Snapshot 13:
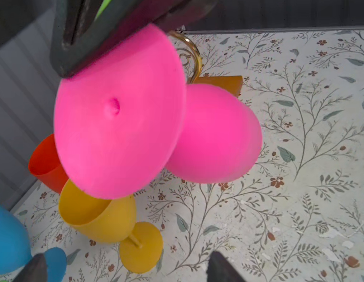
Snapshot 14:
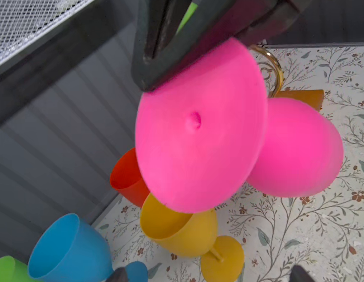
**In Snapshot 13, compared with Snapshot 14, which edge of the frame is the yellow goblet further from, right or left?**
right

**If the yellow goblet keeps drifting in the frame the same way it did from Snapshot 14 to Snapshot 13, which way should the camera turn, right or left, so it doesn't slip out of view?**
left

